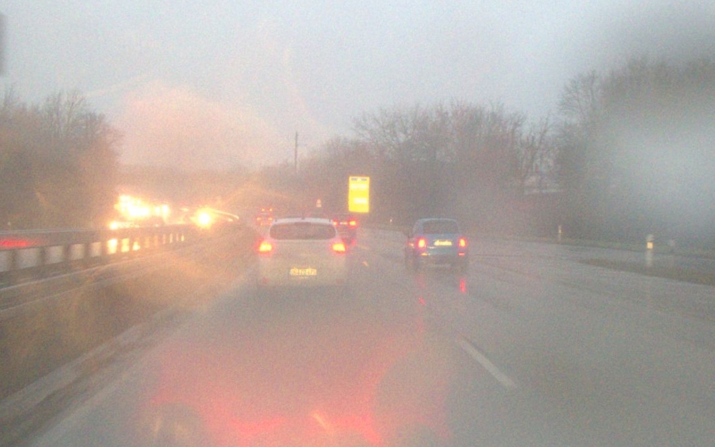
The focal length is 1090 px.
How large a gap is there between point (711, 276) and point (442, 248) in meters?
7.37

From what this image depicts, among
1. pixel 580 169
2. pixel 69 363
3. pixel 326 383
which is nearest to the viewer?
pixel 69 363

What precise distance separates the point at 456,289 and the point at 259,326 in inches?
500

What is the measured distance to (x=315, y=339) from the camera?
19037 millimetres

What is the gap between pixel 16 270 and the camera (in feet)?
41.2

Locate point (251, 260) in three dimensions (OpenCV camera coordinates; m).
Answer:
(-1.86, 0.62, 19.05)

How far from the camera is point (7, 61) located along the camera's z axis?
11328mm

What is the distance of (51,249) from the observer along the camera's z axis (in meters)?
13.8

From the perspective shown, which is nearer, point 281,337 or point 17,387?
point 17,387

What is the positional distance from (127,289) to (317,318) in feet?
13.3

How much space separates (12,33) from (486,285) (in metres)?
20.8

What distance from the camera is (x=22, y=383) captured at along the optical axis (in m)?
9.57

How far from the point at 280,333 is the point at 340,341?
41.4 inches

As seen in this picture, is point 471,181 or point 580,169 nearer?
point 471,181

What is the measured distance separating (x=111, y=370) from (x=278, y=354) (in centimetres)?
819

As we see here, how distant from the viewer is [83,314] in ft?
52.0

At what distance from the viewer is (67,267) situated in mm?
15223

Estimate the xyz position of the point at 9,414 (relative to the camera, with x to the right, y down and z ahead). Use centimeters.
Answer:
(-262, 137, 820)

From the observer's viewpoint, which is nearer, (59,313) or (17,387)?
(17,387)

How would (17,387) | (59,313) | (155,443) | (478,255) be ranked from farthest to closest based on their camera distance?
1. (478,255)
2. (59,313)
3. (17,387)
4. (155,443)

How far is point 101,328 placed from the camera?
13.9 m

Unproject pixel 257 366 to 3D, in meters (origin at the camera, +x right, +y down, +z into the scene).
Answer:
(-1.73, 2.35, 18.91)

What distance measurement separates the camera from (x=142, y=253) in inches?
859
